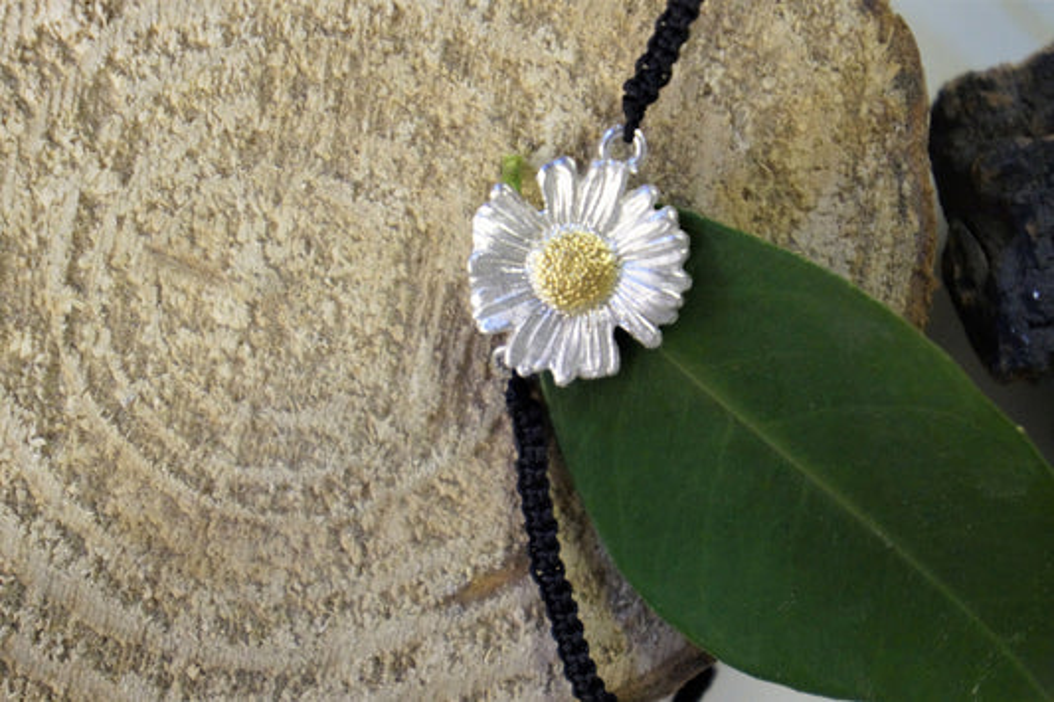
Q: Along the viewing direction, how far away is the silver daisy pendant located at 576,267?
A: Approximately 116 millimeters.
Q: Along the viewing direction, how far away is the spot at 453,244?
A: Approximately 121 millimeters.
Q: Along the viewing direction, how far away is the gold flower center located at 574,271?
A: Approximately 117 millimeters.
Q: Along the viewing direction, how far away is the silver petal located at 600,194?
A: Approximately 117 millimeters.
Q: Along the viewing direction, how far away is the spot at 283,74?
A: Approximately 121 millimeters.
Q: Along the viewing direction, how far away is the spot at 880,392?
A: Approximately 117 millimeters.
